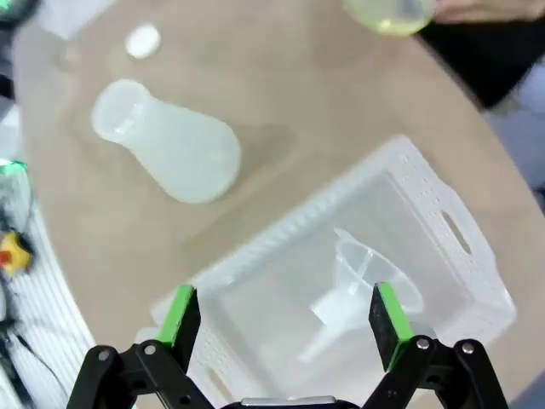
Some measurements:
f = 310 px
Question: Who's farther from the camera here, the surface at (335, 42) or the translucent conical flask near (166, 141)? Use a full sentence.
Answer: From the camera's viewpoint, the farther of the surface at (335, 42) and the translucent conical flask near (166, 141) is the surface at (335, 42).

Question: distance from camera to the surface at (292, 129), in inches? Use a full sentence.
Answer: In this image, the depth of the surface at (292, 129) is roughly 13.5 in.

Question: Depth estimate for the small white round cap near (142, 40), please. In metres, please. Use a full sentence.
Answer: Measured from the camera, the small white round cap near (142, 40) is 0.391 m away.

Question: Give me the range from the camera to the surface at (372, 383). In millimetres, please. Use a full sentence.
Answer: The surface at (372, 383) is at a depth of 301 mm.

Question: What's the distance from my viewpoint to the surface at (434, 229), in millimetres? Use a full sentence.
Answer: The surface at (434, 229) lies at roughly 296 mm from the camera.

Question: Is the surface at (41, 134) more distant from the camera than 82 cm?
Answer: nope

